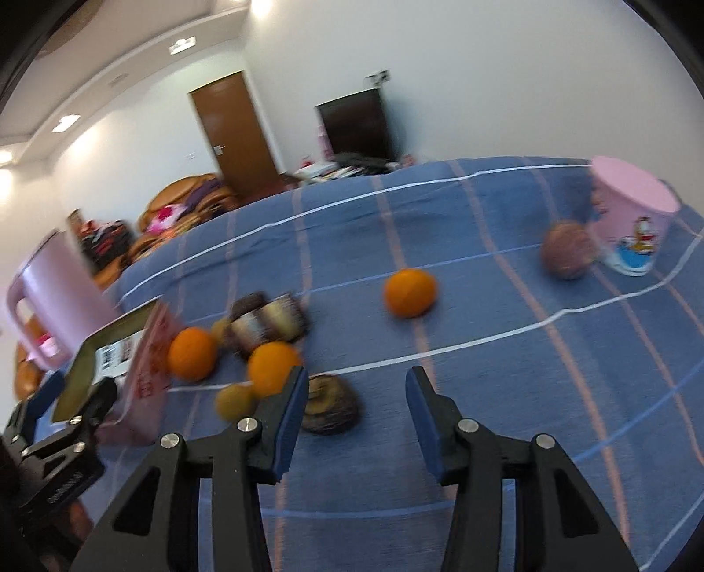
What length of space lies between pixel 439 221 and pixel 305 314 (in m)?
0.153

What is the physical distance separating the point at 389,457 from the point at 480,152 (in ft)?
4.092

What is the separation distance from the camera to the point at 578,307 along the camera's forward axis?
148 millimetres

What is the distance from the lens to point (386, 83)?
1141 millimetres

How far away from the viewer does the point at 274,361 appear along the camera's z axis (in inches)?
6.18

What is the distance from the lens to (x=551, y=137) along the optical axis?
0.634 m

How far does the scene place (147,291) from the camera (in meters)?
0.320

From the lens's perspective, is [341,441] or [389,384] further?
[389,384]

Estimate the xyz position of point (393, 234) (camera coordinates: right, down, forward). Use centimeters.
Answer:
(3.7, -6.5, 25.1)

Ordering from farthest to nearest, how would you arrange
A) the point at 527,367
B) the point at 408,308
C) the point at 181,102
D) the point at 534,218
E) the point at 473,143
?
1. the point at 181,102
2. the point at 473,143
3. the point at 534,218
4. the point at 408,308
5. the point at 527,367

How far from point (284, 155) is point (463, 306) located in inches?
156.16

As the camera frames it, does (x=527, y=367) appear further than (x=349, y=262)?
No

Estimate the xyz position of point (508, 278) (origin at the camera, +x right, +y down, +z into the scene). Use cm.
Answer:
(12.4, -2.0, 19.3)

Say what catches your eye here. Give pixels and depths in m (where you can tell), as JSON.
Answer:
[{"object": "pink cup", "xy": [634, 229]}, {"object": "dark fruit", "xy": [330, 407], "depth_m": 0.135}]

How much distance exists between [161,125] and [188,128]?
443 mm

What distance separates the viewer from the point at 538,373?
5.06 inches

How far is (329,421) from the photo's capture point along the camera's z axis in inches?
5.19

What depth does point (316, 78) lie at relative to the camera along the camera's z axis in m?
1.649
